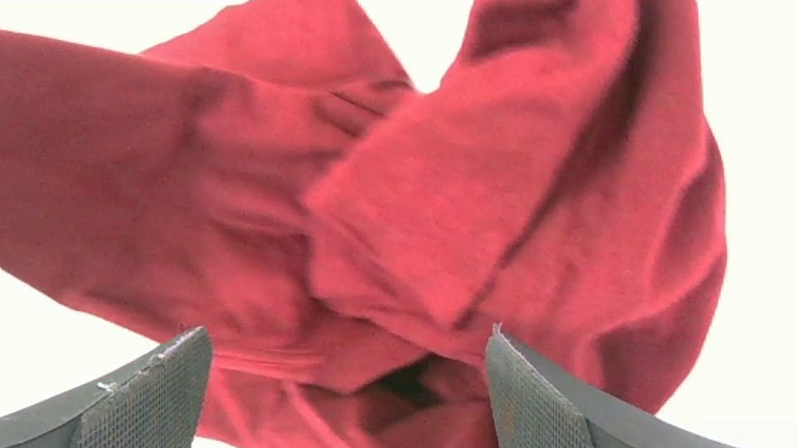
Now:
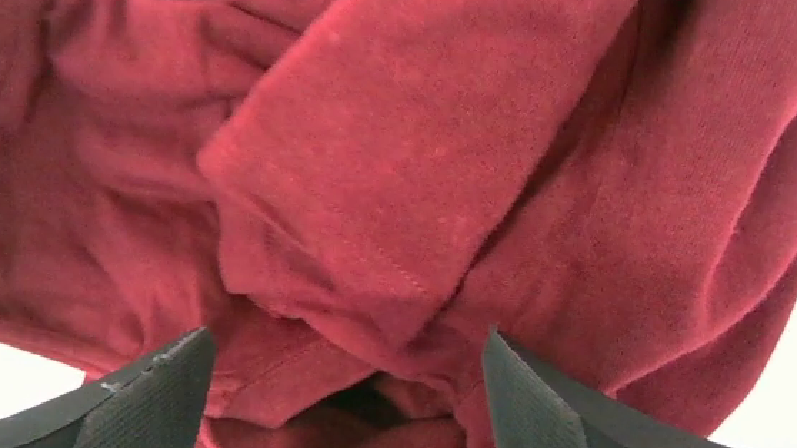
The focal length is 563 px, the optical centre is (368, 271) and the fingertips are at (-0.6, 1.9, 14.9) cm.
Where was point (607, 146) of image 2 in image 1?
[588, 186]
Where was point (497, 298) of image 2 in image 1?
[518, 289]
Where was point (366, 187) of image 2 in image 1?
[427, 215]
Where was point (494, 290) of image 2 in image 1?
[516, 283]
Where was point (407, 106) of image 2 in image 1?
[459, 160]
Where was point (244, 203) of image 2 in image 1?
[338, 228]
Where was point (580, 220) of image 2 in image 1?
[572, 234]
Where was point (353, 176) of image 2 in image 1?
[419, 207]
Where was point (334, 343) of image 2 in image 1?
[394, 333]
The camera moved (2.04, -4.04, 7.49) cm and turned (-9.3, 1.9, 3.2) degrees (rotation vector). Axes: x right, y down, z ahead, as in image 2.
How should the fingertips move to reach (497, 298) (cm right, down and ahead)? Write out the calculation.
Match in image 1: (518, 289)
Lens distortion: small
Without the rotation = (518, 289) rotated by (9.3, -1.9, -3.2) degrees = (498, 190)
Disparity in y = 190 - 298 = -108 px
Pixels from centre = 190 - 271 = -81 px
Depth = (focal length · move down - pixels from centre · move ahead) / disparity = (563 · (-4.04) - (-81) · 7.49) / (-108) = (-2274.52 - (-606.69)) / (-108) = -1667.83 / (-108) = 15.4 cm
Right of the camera = (x - centre x) · depth / focal length = (497 - 368) · 15.4 / 563 = 3.5 cm
Down from the camera = (y - centre y) · depth / focal length = (298 - 271) · 15.4 / 563 = 0.7 cm
Offset = (right, down, depth) - fingertips = (3.5, 0.7, 15.4) - (-0.6, 1.9, 14.9) = (4.1, -1.2, 0.5) cm
If I closed now, would that point be between the fingertips? maybe
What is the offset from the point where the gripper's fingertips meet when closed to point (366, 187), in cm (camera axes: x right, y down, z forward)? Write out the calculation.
Match in image 1: (427, 215)
Lens distortion: small
Without the rotation = (427, 215) rotated by (9.3, -1.9, -3.2) degrees = (404, 118)
Disparity in y = 118 - 187 = -69 px
Pixels from centre = 118 - 271 = -153 px
Depth = (focal length · move down - pixels from centre · move ahead) / disparity = (563 · (-4.04) - (-153) · 7.49) / (-69) = (-2274.52 - (-1145.97)) / (-69) = -1128.55 / (-69) = 16.4 cm
Right of the camera = (x - centre x) · depth / focal length = (366 - 368) · 16.4 / 563 = -0.1 cm
Down from the camera = (y - centre y) · depth / focal length = (187 - 271) · 16.4 / 563 = -2.4 cm
Offset = (right, down, depth) - fingertips = (-0.1, -2.4, 16.4) - (-0.6, 1.9, 14.9) = (0.5, -4.3, 1.5) cm
If I closed now, would that point be between the fingertips? no
